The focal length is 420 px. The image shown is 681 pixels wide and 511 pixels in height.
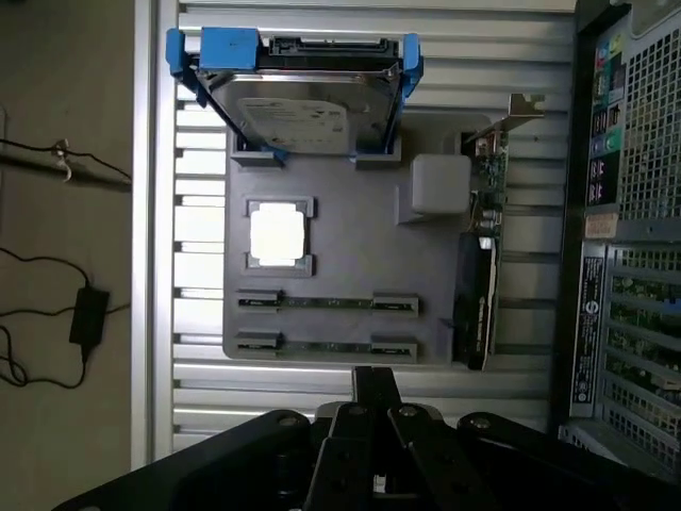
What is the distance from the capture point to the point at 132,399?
14.26 inches

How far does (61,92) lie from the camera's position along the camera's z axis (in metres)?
1.25

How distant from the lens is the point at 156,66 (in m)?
0.35

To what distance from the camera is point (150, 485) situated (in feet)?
0.25

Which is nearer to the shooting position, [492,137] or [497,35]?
[492,137]

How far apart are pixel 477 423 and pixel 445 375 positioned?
264 millimetres

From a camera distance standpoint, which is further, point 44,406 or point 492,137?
point 44,406

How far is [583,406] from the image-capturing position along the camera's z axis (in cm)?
33.5

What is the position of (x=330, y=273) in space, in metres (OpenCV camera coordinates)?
(-0.008, 0.010, 0.345)

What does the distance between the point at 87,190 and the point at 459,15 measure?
1.24 metres

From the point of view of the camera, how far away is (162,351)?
1.185 ft

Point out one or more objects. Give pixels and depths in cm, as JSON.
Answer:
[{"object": "ram", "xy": [324, 302], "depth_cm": 34.5}, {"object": "power brick", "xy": [88, 315], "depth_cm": 124.9}, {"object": "green expansion card", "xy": [479, 267], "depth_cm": 27.0}, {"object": "hard drive", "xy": [298, 116], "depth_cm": 24.7}, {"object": "grey holder", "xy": [352, 257], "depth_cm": 34.4}, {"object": "square processor", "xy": [278, 234], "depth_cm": 33.2}]

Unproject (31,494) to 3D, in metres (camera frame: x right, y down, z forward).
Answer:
(-0.972, 0.738, 1.309)

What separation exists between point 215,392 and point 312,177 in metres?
0.20

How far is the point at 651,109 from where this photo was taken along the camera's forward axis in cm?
25.9

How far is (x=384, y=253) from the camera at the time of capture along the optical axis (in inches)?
13.50

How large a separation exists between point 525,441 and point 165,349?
33.1cm

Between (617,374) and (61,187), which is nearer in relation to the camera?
(617,374)
